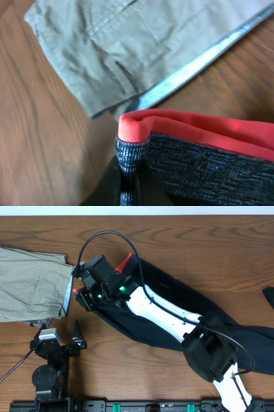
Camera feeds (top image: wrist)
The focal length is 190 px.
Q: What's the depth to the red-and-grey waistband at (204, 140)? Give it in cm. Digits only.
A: 10.6
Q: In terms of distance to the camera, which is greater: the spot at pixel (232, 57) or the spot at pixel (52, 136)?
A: spot at pixel (52, 136)
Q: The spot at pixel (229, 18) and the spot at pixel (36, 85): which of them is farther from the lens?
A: spot at pixel (36, 85)
